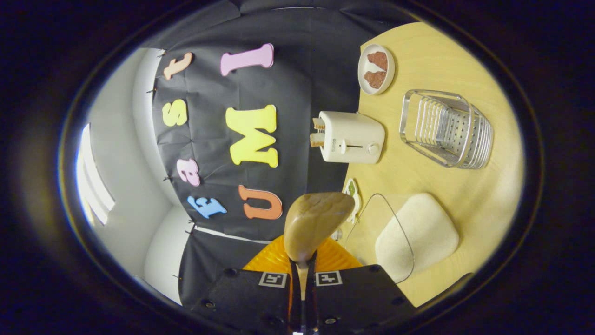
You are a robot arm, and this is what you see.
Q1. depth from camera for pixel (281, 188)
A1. Roughly 0.865 m.

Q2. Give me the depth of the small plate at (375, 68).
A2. Roughly 0.329 m.

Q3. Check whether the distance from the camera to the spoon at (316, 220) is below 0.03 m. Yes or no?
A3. No.

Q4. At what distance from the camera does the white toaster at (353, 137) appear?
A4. Roughly 0.339 m.

